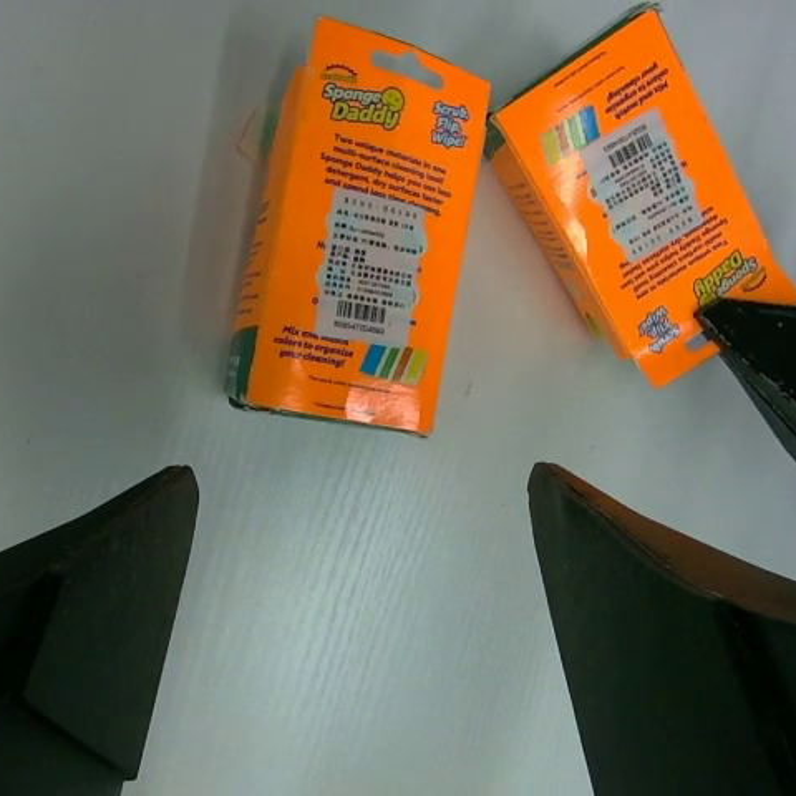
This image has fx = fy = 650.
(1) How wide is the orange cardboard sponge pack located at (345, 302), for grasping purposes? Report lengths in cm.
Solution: 7.4 cm
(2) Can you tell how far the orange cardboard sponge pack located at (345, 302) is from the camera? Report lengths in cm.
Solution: 22.2 cm
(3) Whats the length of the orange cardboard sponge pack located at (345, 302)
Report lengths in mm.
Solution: 134 mm
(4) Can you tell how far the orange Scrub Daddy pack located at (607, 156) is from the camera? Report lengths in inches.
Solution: 10.0 in
